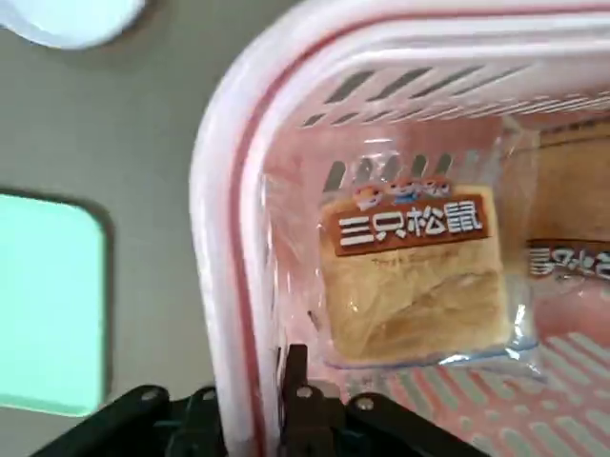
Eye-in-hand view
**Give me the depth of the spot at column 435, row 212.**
21.7 cm

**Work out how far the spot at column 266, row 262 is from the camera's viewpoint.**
8.1 cm

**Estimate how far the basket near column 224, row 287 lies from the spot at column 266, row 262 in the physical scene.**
1.1 cm

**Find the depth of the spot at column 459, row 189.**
21.9 cm

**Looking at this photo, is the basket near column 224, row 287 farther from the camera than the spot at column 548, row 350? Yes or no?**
no

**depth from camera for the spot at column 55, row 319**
42.8 cm

